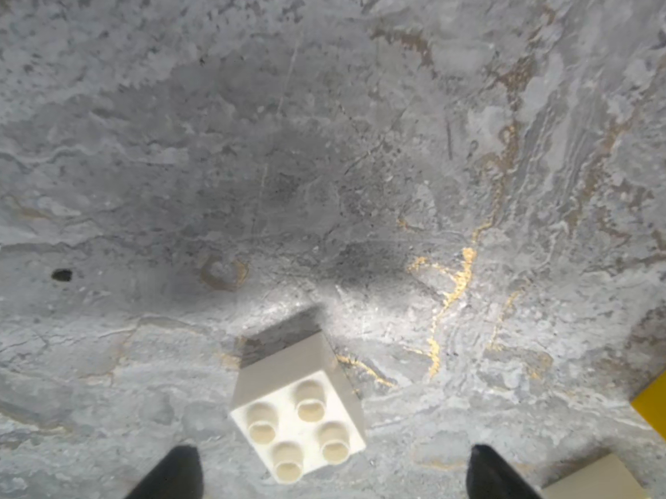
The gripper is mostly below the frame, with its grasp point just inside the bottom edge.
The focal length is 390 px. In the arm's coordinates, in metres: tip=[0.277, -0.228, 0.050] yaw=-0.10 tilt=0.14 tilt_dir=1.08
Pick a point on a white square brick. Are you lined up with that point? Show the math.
White square brick: pixel (298, 419)
Going straight down, the gripper lands at: (331, 406)
Gap right in the picture ~ -0.010 m
Gap up in the picture ~ -0.001 m
Picture right, in the arm's axes = (cos(yaw), sin(yaw)) = (cos(-0.10), sin(-0.10)) = (0.995, -0.100)
Picture up, in the arm's axes = (-sin(yaw), cos(yaw)) = (0.100, 0.995)
Move = gap right * picture right + gap up * picture up = -0.010 * (0.995, -0.100) + (-0.001) * (0.100, 0.995) = (-0.010, 0.000) m
New position = tip + move = (0.277, -0.228) + (-0.010, 0.000) = (0.267, -0.228) m
Distance to move = sqrt((-0.010)**2 + 0.000**2) = 0.010 m
Lined up (within 0.02 m)? 0.010 < 0.02, so yes
